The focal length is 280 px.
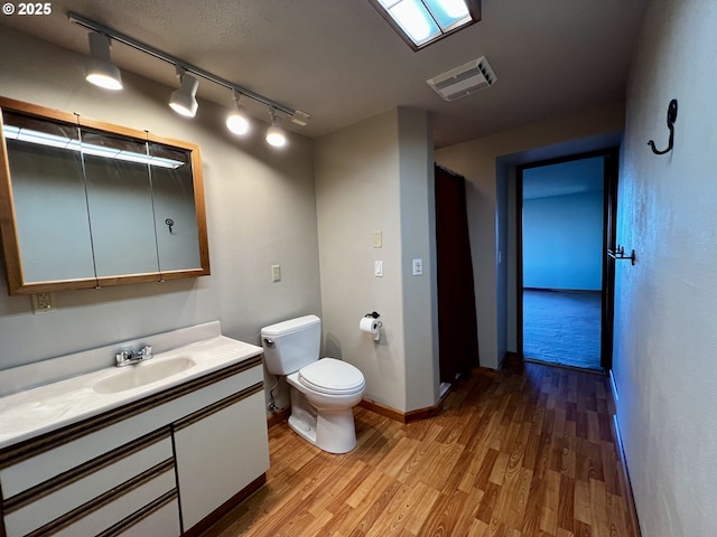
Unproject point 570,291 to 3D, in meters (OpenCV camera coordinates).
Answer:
(4.89, 0.53, 6.52)

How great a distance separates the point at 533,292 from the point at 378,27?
7107 mm

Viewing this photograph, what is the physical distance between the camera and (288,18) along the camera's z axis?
1.17 meters

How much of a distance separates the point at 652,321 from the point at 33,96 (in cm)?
265

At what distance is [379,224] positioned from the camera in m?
2.09

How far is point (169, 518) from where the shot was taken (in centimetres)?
119

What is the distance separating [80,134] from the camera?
1.29 metres

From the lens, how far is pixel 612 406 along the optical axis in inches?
84.9

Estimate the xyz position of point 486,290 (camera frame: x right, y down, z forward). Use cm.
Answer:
(126, 22, 279)

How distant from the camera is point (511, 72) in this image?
5.29 ft

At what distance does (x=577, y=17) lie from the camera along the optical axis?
123cm

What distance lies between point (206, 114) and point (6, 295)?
1319 millimetres

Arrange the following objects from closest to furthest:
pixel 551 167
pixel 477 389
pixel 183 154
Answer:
pixel 183 154 < pixel 477 389 < pixel 551 167

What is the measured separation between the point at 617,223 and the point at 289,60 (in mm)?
2697

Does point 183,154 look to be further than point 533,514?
Yes

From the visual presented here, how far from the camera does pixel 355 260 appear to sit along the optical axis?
2254 mm

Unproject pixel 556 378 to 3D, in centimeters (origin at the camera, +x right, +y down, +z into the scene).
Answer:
(184, 103, 263)

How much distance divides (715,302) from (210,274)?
6.58 feet

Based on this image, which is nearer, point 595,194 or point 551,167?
point 551,167

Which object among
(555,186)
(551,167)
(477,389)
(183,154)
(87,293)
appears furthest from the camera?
(555,186)

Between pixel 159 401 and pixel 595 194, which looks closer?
pixel 159 401

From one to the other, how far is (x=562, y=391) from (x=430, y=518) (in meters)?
1.76

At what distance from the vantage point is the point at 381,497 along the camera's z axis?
1496 millimetres
